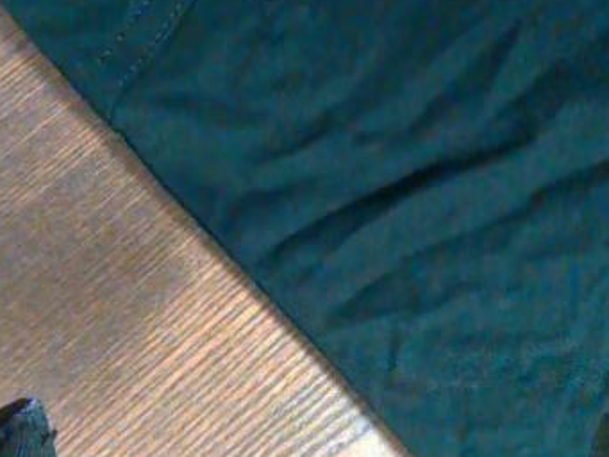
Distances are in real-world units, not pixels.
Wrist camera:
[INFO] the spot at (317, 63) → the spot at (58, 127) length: 9 cm
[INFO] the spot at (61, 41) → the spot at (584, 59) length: 18 cm
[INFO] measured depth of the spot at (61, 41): 18 cm
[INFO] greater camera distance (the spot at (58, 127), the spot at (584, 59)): the spot at (584, 59)
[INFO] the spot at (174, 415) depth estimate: 18 cm
